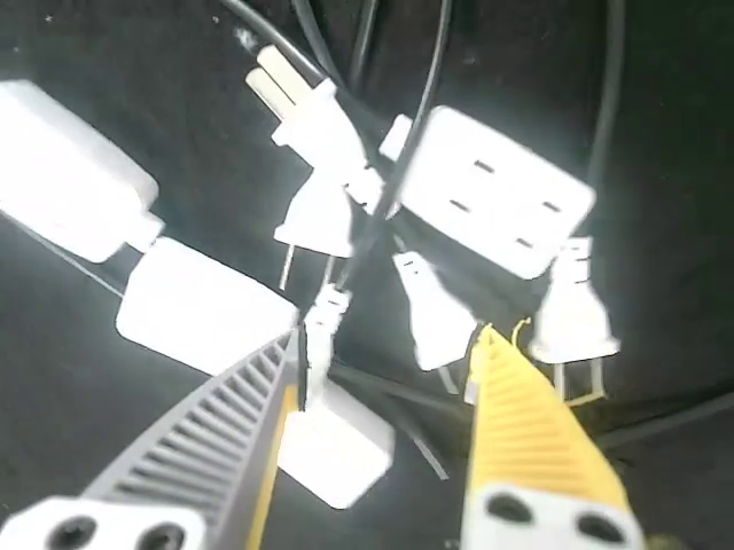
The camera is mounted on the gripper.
(1) Give the 3D distance separating the spot at (x=16, y=528) and the spot at (x=344, y=358).
A. 3.3 centimetres
B. 6.2 centimetres
C. 11.6 centimetres
Solution: C
(2) Depth to the spot at (x=344, y=358), please.
A. 17.6 centimetres
B. 11.7 centimetres
Solution: A
(3) Is the spot at (x=140, y=366) more than 8 centimetres from where the picture was taken?
A. Yes
B. No
Solution: A
(4) Quick one: the spot at (x=16, y=528) nearer the lens than the spot at (x=95, y=78)?
A. Yes
B. No
Solution: A
(5) Is the spot at (x=164, y=233) at less than 30 centimetres from the camera?
A. Yes
B. No
Solution: A
(6) Less than 7 centimetres from the camera: is that where the spot at (x=569, y=68) is?
A. Yes
B. No
Solution: B
(7) What distance is the spot at (x=86, y=385) from the camera at?
A. 19.1 centimetres
B. 10.8 centimetres
Solution: A
